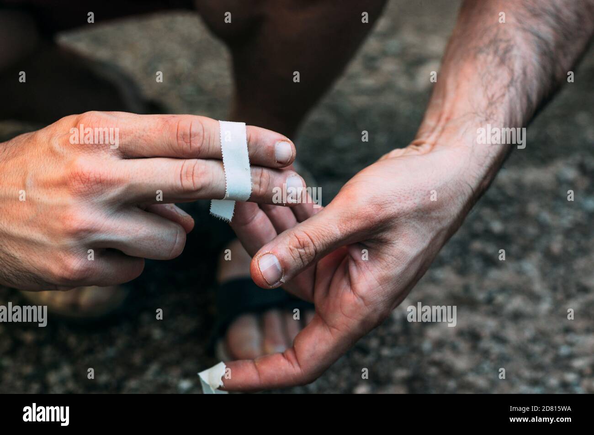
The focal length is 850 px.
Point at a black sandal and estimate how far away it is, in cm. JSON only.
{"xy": [249, 303], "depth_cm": 76.5}
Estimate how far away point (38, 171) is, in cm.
56.4
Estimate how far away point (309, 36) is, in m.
0.741
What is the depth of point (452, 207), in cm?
63.2
